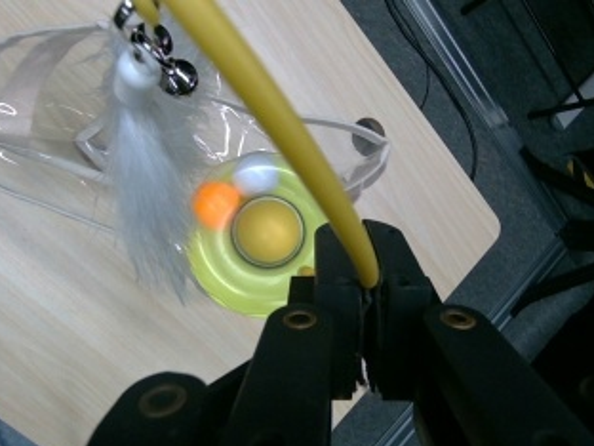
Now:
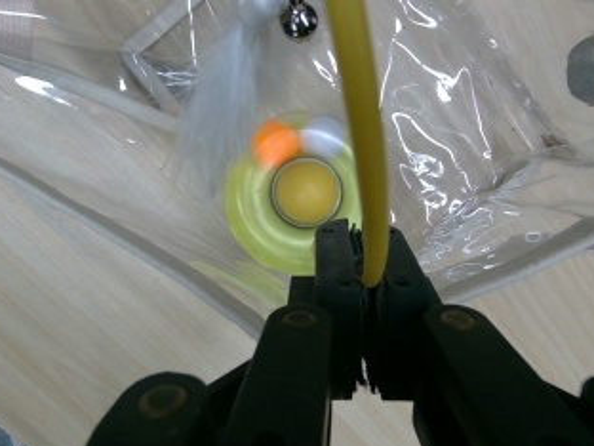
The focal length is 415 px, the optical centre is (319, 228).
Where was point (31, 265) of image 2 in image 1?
[10, 280]
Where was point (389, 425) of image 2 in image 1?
hidden
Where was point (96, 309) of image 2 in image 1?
[57, 307]
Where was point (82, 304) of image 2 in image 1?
[47, 304]
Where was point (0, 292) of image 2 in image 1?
out of view
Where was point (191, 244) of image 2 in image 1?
[124, 257]
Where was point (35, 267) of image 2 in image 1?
[13, 281]
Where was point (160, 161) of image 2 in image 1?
[101, 204]
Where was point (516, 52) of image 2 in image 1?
[319, 128]
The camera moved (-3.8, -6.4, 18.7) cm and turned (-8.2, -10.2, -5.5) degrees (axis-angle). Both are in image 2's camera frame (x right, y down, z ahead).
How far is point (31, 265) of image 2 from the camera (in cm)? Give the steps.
Same point in image 1: (10, 280)
Lens distortion: small
With the camera's turn undone = (10, 280) rotated by (8.2, 10.2, 5.5) degrees = (113, 195)
Shift in x = 113 - 31 = 82 px
Pixels from centre = 113 - 319 = -206 px
Depth = (focal length × move right - pixels from centre × move ahead) / shift = (415 × (-3.8) - (-206) × 18.7) / 82 = (-1577 - (-3852.2)) / 82 = 2275.2 / 82 = 27.7 cm
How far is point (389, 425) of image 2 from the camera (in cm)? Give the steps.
Same point in image 1: hidden, so can't triangulate
Estimated depth ≈ 35.3 cm
